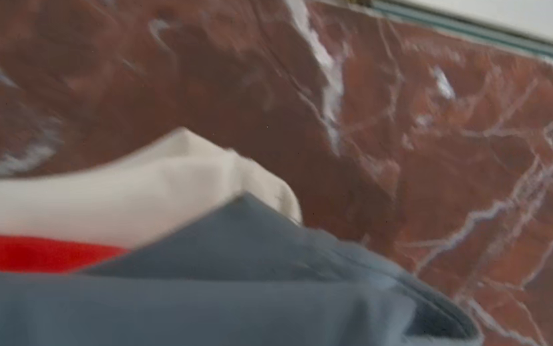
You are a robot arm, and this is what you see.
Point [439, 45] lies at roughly twenty centimetres from the camera.
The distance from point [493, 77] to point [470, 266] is eight centimetres.
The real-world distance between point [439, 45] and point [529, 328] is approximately thirteen centimetres.
